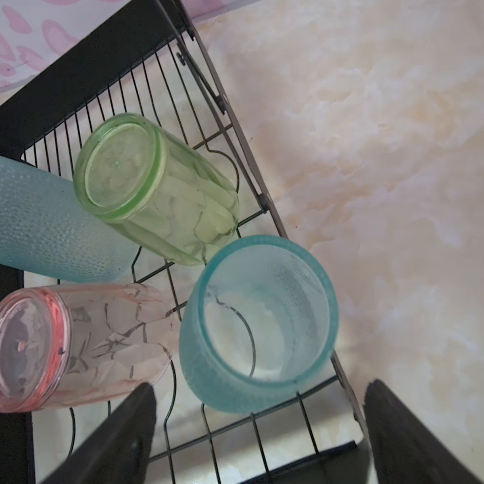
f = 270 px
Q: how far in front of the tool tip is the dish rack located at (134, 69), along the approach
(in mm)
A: 320
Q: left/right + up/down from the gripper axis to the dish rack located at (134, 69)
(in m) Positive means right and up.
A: [-0.15, 0.12]
